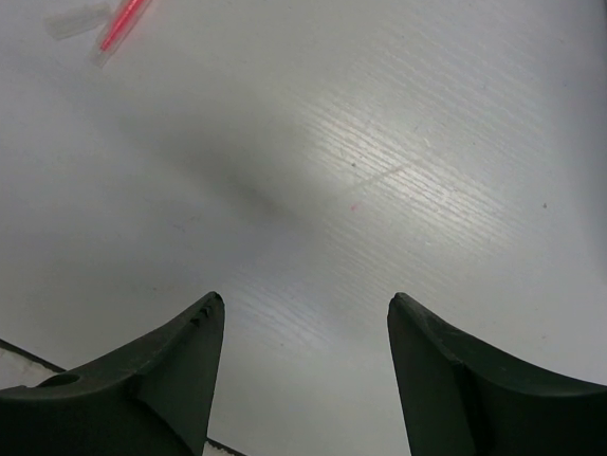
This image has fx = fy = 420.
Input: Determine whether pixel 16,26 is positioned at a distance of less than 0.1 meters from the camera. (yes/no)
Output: no
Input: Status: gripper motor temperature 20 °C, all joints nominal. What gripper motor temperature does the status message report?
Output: The status message reports a gripper motor temperature of 20 °C.
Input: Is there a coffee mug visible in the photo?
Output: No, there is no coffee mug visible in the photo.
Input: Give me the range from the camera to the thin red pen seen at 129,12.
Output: 0.218 meters
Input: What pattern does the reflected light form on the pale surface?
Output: The reflected light forms a pattern of fine parallel stripes on the surface.
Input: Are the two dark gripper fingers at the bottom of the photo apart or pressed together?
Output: The two gripper fingers are apart.
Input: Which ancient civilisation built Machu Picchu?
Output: The Inca civilisation
